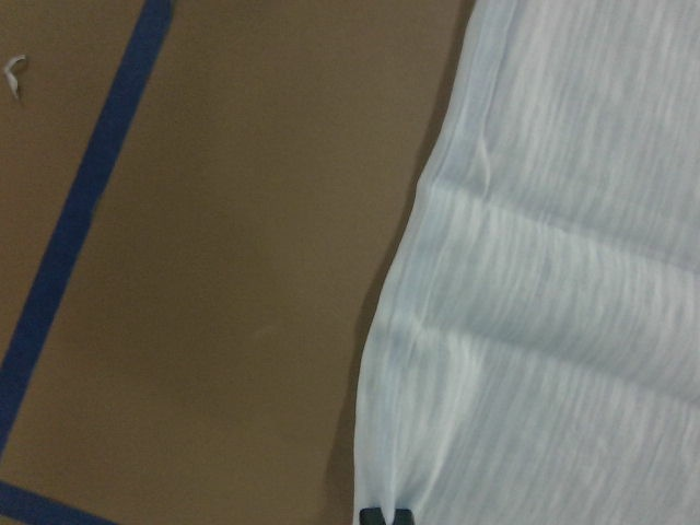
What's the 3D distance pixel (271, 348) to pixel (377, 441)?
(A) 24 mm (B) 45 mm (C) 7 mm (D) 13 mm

B

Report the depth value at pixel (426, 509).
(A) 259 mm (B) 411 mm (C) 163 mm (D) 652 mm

C

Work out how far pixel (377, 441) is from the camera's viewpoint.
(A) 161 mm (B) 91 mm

A

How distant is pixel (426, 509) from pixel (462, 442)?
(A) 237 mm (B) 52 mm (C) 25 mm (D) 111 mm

C

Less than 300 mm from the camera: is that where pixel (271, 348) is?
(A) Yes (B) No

A

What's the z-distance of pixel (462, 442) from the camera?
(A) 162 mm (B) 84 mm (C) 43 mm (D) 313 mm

A

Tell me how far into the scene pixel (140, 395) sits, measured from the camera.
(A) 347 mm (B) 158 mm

B

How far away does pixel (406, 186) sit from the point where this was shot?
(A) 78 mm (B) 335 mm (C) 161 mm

C

